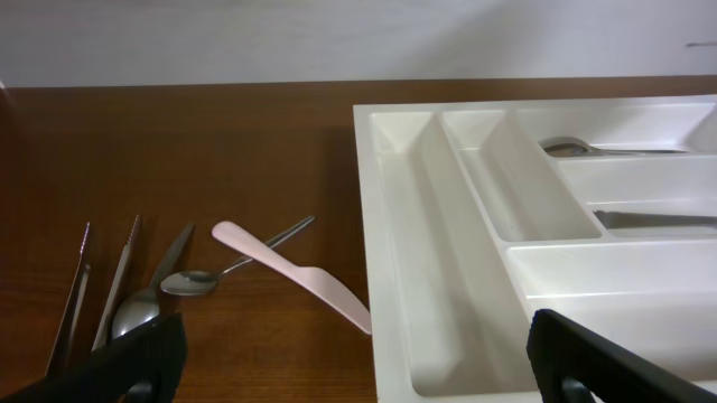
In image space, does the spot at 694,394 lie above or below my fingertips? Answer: In the photo, the spot at 694,394 is below the fingertips.
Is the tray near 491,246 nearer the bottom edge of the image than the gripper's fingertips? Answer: No.
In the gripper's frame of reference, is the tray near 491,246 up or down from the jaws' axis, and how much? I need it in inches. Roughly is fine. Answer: The up/down offset of the tray near 491,246 from the tool axis, in the end effector's frame, is 3 inches down.
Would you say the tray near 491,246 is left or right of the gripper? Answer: My answer: right.
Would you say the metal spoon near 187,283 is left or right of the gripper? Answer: My answer: left.
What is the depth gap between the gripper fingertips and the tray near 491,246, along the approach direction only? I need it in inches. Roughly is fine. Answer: About 6 inches along the axis.
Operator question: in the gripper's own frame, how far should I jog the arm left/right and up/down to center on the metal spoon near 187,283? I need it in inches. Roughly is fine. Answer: Go 5 inches to the left and 4 inches down.
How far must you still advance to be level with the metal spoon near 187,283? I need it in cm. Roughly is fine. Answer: 15 centimeters along the approach axis.
